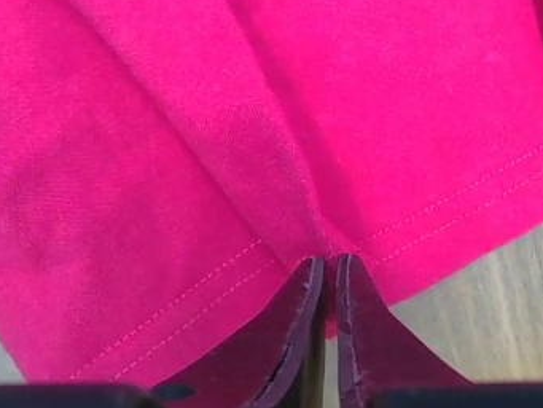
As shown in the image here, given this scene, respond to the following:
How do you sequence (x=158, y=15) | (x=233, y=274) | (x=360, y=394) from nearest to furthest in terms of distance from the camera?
(x=360, y=394) → (x=158, y=15) → (x=233, y=274)

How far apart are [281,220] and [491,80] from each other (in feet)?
0.237

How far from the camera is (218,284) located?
6.71 inches

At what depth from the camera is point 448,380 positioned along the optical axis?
0.076 meters

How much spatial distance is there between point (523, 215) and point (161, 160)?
4.15 inches

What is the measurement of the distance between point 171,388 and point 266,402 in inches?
0.55

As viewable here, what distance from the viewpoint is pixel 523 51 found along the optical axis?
0.564 feet

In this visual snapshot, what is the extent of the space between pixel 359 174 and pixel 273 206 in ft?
0.091

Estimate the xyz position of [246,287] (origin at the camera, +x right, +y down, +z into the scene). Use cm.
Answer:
(-0.6, 2.2, 17.1)

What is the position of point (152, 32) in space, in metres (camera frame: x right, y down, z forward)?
(-0.028, -0.040, 0.151)

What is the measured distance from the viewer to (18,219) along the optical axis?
158 mm

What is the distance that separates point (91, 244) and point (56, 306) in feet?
0.058

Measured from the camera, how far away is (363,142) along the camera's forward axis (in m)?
0.173

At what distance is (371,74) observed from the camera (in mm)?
169

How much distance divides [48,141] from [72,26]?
1.10 inches

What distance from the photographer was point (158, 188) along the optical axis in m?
0.164

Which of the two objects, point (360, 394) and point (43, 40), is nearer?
point (360, 394)

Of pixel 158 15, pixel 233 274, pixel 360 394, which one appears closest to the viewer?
pixel 360 394

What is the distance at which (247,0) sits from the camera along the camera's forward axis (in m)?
0.161

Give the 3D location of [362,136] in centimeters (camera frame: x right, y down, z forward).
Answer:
(2.5, -1.9, 17.3)

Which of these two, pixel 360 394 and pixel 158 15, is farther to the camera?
pixel 158 15

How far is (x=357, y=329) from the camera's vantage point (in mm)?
97
